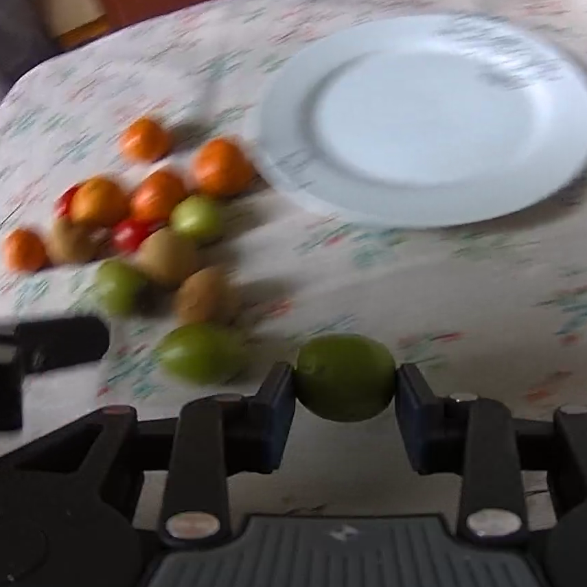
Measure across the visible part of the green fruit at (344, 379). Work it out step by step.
Real size ~ 2.5 cm
Endpoints: (344, 334), (344, 422)
Size in pixels = 422 - 334 = 88 px
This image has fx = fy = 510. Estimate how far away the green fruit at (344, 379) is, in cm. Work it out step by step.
Distance from the camera = focal length * real size / size in pixels = 510 * 2.5 / 88 = 14.5 cm
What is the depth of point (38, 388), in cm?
22.1
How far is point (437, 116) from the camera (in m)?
0.290
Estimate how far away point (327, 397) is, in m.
0.135
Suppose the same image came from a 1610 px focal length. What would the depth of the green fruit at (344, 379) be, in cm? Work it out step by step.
Distance from the camera = focal length * real size / size in pixels = 1610 * 2.5 / 88 = 45.7 cm
